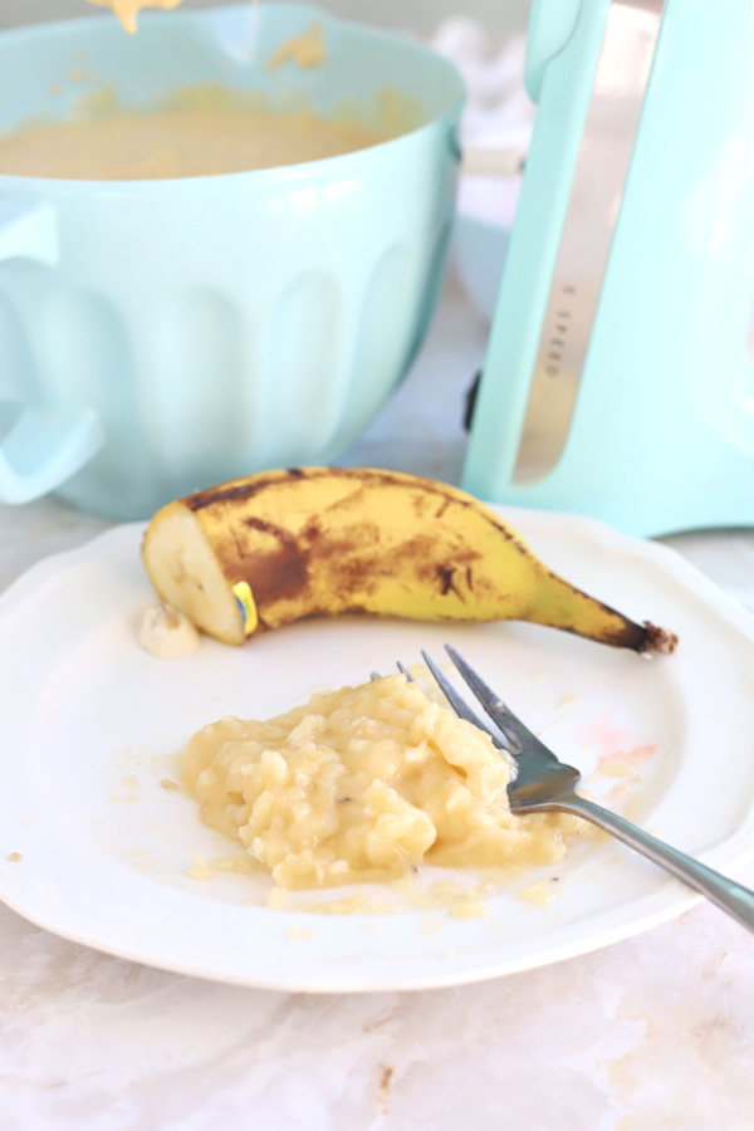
(1) Do you know how wide the ripe banana @ x=361, y=558 is?
A. 10 millimeters
B. 20 millimeters
C. 5 millimeters
D. 38 millimeters
Solution: D.
(2) Can you estimate how wide the metal fork tine @ x=494, y=705 actually is?
Solution: 5 millimeters
(3) I'd like to know the distance between the ripe banana @ x=361, y=558 and the mashed banana @ x=365, y=788.
A. 178 millimeters
B. 53 millimeters
C. 97 millimeters
Solution: C.
(4) Let me know the depth of the mashed banana @ x=365, y=788.
A. 650 millimeters
B. 1164 millimeters
C. 2086 millimeters
D. 363 millimeters
Solution: D.
(5) Guess the length of the mashed banana @ x=365, y=788.
A. 143 millimeters
B. 230 millimeters
C. 370 millimeters
D. 89 millimeters
Solution: D.
(6) In the real world, how long is the ripe banana @ x=361, y=558?
A. 82 millimeters
B. 147 millimeters
C. 262 millimeters
D. 46 millimeters
Solution: B.
